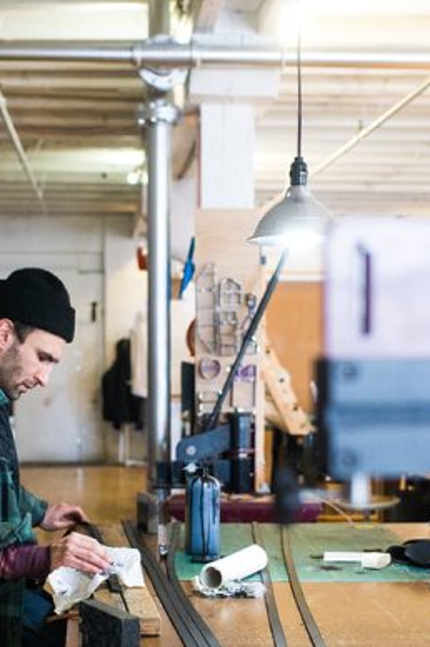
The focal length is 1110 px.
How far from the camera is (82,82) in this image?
6777 mm

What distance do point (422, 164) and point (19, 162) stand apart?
3639mm

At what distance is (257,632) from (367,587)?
0.55 meters

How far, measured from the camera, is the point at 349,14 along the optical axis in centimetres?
580

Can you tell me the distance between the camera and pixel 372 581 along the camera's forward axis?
8.87 feet

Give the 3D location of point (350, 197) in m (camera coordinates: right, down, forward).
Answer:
(1.46, -1.35, 12.18)

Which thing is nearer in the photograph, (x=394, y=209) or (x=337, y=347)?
(x=337, y=347)

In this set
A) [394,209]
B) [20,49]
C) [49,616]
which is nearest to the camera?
[49,616]

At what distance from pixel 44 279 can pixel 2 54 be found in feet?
9.19

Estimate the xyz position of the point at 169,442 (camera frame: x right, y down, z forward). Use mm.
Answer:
(-230, 597, 5522)

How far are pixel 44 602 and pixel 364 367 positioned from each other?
1.85 m

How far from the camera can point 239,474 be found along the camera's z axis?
421 cm

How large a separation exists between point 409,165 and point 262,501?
20.7ft

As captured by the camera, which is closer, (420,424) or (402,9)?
(420,424)

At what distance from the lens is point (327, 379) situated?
3.32ft

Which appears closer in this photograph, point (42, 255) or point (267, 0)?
point (267, 0)

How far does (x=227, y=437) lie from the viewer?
377 cm

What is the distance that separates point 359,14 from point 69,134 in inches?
125

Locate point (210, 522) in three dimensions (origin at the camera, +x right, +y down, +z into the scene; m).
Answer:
(-0.01, 0.54, 2.96)

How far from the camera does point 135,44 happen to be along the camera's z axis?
5.17 meters

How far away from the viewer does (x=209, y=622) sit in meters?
2.23

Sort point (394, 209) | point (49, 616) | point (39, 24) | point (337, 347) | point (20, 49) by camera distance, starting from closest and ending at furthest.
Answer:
point (337, 347) < point (49, 616) < point (20, 49) < point (39, 24) < point (394, 209)

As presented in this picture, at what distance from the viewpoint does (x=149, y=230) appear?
222 inches
